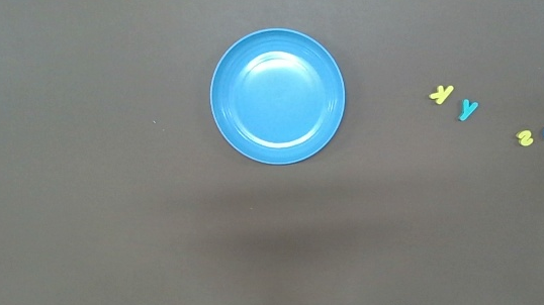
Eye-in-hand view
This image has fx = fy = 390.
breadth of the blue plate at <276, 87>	7.7 inches
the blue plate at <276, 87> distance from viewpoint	23.1 inches
